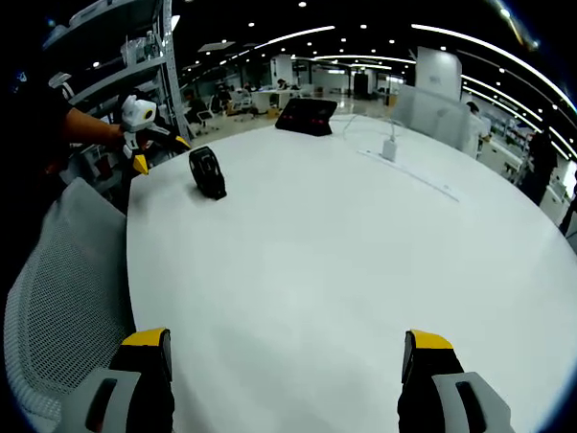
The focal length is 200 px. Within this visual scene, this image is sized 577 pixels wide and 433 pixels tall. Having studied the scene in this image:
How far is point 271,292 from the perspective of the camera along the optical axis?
0.203 metres

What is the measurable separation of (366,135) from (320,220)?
467 mm

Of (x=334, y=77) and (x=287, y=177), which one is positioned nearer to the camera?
(x=287, y=177)

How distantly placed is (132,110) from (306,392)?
20.54 inches

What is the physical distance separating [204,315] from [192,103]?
5.080 metres

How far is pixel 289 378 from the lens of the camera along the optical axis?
13.2cm

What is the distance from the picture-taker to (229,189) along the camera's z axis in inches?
14.77

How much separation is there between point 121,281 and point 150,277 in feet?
0.283

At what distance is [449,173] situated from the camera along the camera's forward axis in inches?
15.94

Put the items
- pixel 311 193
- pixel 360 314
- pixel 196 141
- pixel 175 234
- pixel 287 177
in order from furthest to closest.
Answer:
pixel 196 141 > pixel 287 177 > pixel 311 193 > pixel 175 234 > pixel 360 314

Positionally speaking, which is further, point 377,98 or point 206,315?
point 377,98

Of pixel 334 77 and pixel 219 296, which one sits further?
pixel 334 77

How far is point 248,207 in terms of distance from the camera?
0.324m

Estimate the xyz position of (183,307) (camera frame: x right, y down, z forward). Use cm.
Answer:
(-11.9, 10.1, 19.0)

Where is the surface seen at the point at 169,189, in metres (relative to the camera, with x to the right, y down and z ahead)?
(-0.283, -0.070, 0.422)

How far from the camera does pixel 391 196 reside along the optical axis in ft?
1.074

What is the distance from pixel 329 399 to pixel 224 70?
6.348 m

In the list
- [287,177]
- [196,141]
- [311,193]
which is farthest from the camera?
[196,141]

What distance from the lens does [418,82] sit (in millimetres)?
2886

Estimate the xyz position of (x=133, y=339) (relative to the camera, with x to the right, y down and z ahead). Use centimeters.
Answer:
(-8.7, 6.7, 7.3)

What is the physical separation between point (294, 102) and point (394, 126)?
1.408 ft

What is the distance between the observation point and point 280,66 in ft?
15.209

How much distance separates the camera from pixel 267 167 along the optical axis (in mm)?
431
